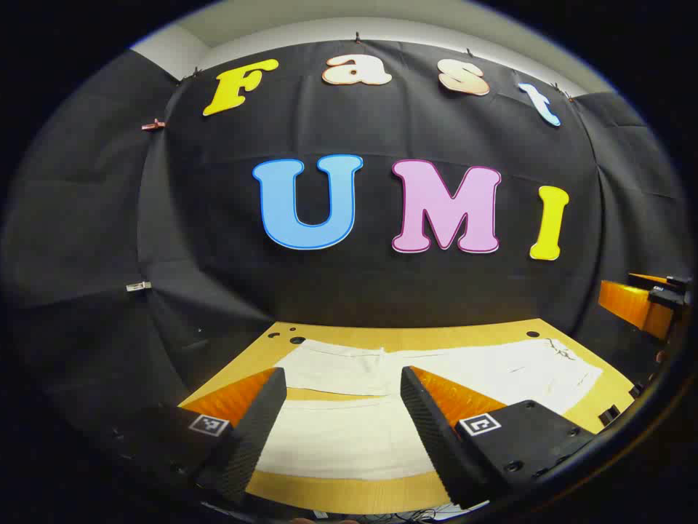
Where along the depth axis is the black cloth wall at [388, 276], counting from the camera? Report lengths in centimeters. Format: JSON
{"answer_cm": 70.0}

Tell me how far it is between the black cloth wall at [388, 276] and the wooden table at [403, 336]. Report lengths in centimeters. Format: JSON
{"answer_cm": 23.8}

Farther one, the spot at pixel [337, 126] or the spot at pixel [224, 266]? Format: JSON
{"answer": "spot at pixel [224, 266]"}

What's the camera depth reading for the wooden table at [403, 336]? Report lengths in centimeters. Format: JSON
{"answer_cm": 72.3}

Of the spot at pixel [398, 386] and the spot at pixel [286, 188], which lies nearer to the camera? Format: JSON
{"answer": "spot at pixel [398, 386]"}

Give me the depth of the spot at pixel [265, 124]. Report lengths in centimeters. Format: JSON
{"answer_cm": 58.6}

Check whether the distance from the camera to the spot at pixel [291, 145] is below 100 centimeters. Format: JSON
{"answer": true}

